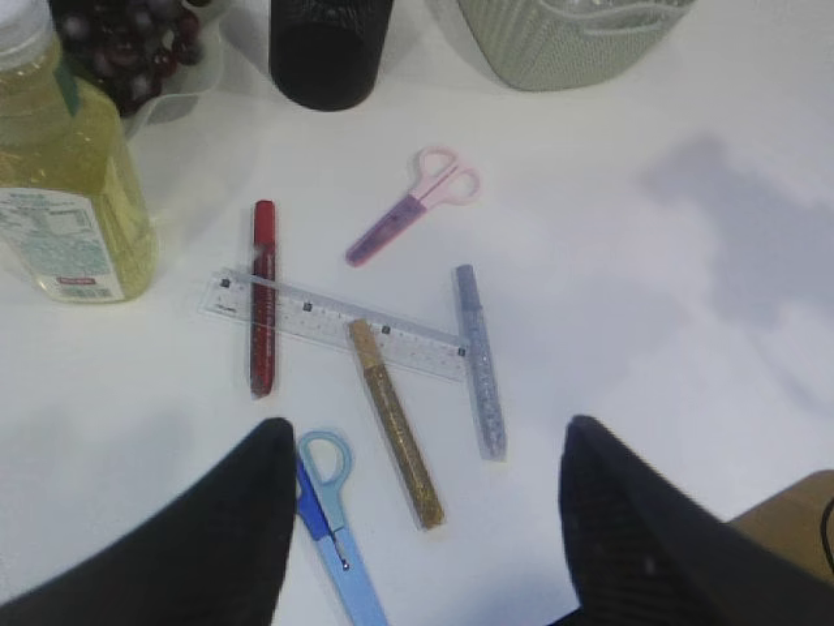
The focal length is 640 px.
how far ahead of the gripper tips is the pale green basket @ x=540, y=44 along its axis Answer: approx. 39.2 cm
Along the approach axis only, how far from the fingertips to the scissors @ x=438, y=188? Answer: approx. 35.6 cm
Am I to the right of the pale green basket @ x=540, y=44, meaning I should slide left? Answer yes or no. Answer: no
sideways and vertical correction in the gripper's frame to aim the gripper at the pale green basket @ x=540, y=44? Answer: 8.2 cm right / 7.2 cm up
